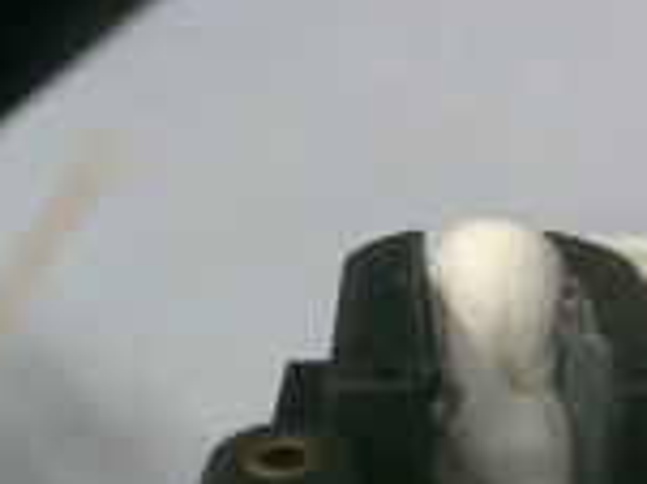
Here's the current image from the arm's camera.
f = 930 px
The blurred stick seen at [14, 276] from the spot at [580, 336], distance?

36.5 centimeters

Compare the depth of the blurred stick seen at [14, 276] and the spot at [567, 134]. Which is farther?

The blurred stick seen at [14, 276]

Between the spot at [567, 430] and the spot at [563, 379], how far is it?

0.6 centimeters

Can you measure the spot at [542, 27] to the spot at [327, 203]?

11.9 centimeters

